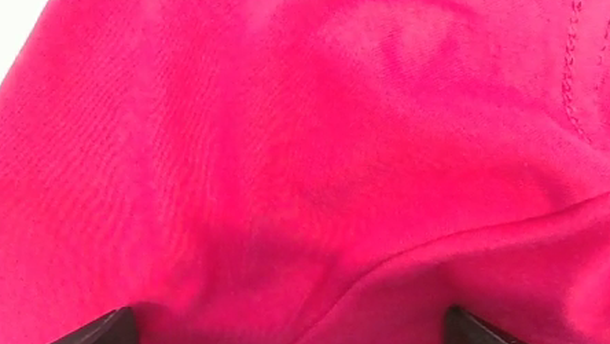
* **tool tip to the seamed cloth at (x=364, y=120) along axis:** 26mm.
* **required lateral move for the seamed cloth at (x=364, y=120):** Right.
